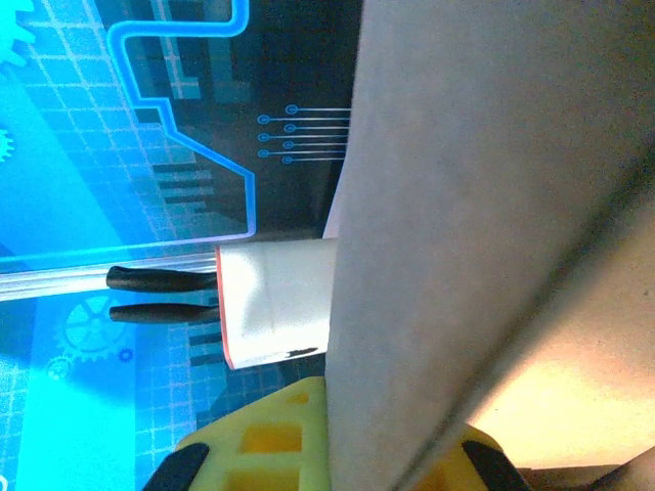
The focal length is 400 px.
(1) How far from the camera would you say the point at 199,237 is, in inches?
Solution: About 32.8 in.
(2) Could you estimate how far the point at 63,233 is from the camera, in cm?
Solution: About 72.4 cm.
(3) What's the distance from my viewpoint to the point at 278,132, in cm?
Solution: About 59.9 cm.
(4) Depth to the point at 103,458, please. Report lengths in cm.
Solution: About 71.6 cm.
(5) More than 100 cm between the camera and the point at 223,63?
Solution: No.
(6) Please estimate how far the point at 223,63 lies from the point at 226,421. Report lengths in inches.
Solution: About 19.4 in.
